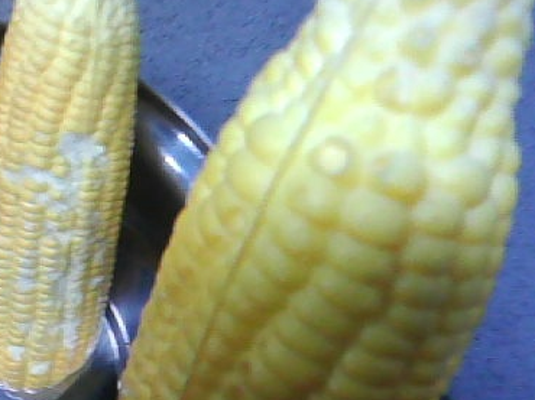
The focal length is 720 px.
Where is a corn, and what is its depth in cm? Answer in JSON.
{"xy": [315, 309], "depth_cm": 8.2}
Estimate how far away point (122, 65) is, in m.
0.216
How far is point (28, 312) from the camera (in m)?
0.263
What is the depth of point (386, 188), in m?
0.076
